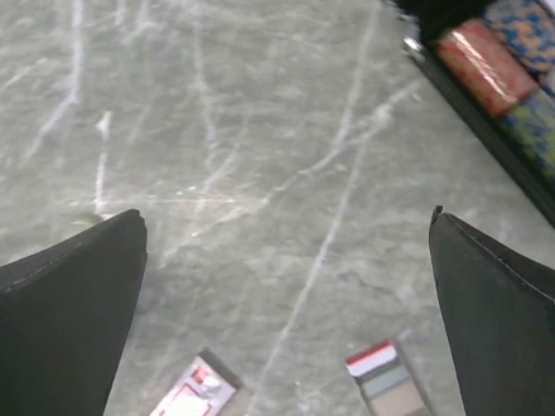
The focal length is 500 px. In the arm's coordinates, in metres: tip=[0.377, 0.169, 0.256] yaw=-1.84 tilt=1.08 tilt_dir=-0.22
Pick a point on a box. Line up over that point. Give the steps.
Box: pixel (188, 407)
Where the gripper would land: (333, 247)
Gap right in the image: about -0.108 m
Gap up in the image: about -0.117 m
Image right, in the arm's axes = (cos(yaw), sin(yaw)) = (cos(-1.84), sin(-1.84)) = (-0.266, -0.964)
Image up, in the arm's axes = (-sin(yaw), cos(yaw)) = (0.964, -0.266)
Move = gap right * image right + gap up * image up = -0.108 * (-0.266, -0.964) + (-0.117) * (0.964, -0.266) = (-0.084, 0.135) m
Target = tip + move = (0.377, 0.169) + (-0.084, 0.135) = (0.293, 0.304) m
Length of the move = sqrt((-0.084)^2 + 0.135^2) = 0.159 m
Lined up already (within 0.02 m)? 0.159 >= 0.02, so no
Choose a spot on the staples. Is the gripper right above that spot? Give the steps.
Staples: pixel (392, 397)
Where the gripper would land: (333, 247)
Gap right in the image: about 0.041 m
Gap up in the image: about -0.109 m
Image right, in the arm's axes = (cos(yaw), sin(yaw)) = (cos(-1.84), sin(-1.84)) = (-0.266, -0.964)
Image up, in the arm's axes = (-sin(yaw), cos(yaw)) = (0.964, -0.266)
Move = gap right * image right + gap up * image up = 0.041 * (-0.266, -0.964) + (-0.109) * (0.964, -0.266) = (-0.116, -0.011) m
Target = tip + move = (0.377, 0.169) + (-0.116, -0.011) = (0.261, 0.158) m
Length of the move = sqrt((-0.116)^2 + (-0.011)^2) = 0.117 m
Lined up (within 0.02 m)? 0.117 >= 0.02, so no
